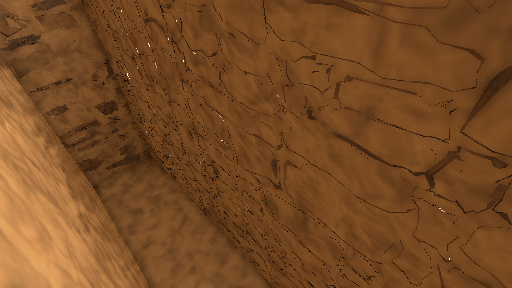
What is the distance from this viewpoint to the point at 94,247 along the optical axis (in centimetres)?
68.1

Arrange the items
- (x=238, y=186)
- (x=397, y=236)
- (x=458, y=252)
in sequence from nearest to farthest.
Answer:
1. (x=458, y=252)
2. (x=397, y=236)
3. (x=238, y=186)

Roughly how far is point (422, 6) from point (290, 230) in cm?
76.2

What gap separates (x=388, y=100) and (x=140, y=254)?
170.0 cm

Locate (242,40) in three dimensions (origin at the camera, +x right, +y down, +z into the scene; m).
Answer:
(-0.031, -0.238, 0.624)

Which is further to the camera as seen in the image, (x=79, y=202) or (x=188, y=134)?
(x=188, y=134)

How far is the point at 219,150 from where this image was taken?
42.03 inches

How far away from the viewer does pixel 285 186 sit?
80.4 centimetres

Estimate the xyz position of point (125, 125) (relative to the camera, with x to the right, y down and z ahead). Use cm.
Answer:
(-98.9, -14.0, 205.8)

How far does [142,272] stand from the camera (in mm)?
1568

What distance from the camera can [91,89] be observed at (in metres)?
1.788

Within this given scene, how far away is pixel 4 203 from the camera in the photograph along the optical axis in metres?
0.323

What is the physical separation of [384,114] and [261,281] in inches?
52.14

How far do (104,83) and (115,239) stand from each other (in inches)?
42.12

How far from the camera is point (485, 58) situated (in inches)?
12.13

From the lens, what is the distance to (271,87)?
0.627m

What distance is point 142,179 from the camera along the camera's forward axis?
2.131 m

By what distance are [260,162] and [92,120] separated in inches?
61.25

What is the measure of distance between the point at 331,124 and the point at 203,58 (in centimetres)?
45.7

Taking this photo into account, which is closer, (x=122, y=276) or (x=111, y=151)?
(x=122, y=276)

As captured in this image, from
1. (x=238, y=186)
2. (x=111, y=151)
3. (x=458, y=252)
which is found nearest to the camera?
(x=458, y=252)

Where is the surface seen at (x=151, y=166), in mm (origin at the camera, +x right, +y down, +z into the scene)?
(-861, 185, 2236)

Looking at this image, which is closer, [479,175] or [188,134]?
[479,175]
